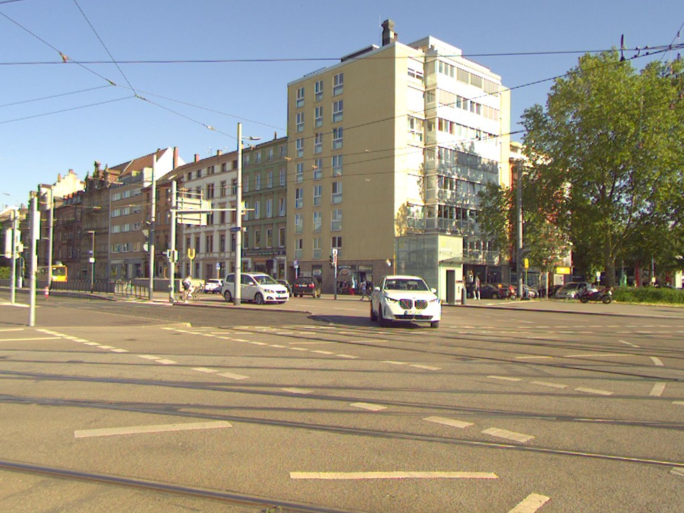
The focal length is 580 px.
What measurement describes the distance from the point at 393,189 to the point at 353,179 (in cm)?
492

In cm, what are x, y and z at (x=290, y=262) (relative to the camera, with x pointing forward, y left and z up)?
(5284, 476, -54)

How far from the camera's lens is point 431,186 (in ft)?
187

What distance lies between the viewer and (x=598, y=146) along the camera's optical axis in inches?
1785

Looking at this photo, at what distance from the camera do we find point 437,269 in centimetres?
3734

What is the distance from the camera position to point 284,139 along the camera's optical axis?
65.8 m

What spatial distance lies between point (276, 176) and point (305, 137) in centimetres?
622

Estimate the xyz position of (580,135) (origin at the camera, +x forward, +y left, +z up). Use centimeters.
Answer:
(4951, -1924, 944)

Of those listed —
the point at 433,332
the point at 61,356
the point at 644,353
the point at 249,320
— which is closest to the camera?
the point at 61,356

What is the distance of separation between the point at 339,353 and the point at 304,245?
169 ft

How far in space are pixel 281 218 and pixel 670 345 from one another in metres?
53.4

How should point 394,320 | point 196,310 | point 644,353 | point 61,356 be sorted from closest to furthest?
point 61,356
point 644,353
point 394,320
point 196,310

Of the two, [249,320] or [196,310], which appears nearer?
[249,320]

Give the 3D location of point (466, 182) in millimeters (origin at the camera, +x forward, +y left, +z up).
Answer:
(60746, -12467, 7234)

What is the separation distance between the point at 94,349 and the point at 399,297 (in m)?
10.5

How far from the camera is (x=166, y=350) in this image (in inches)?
431

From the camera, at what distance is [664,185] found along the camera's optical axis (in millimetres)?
47101

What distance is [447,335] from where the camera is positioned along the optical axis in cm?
1529

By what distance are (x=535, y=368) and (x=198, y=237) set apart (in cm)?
7197

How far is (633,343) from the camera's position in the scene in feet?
47.9

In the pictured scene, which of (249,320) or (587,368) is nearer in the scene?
(587,368)

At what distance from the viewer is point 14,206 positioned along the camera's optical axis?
2807cm

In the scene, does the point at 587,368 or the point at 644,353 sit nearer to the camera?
the point at 587,368
